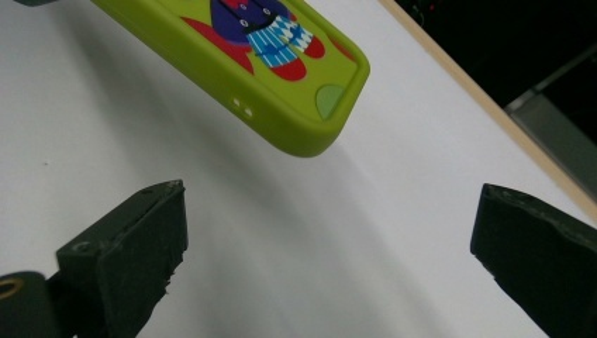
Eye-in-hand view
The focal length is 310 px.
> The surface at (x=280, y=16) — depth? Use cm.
around 12.2 cm
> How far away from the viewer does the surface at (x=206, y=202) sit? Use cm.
around 15.4 cm
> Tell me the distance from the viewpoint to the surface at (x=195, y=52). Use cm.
around 8.7 cm
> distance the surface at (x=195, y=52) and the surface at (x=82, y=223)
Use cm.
around 9.3 cm
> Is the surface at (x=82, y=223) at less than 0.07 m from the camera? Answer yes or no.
no
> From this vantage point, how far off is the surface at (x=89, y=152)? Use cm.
around 14.4 cm
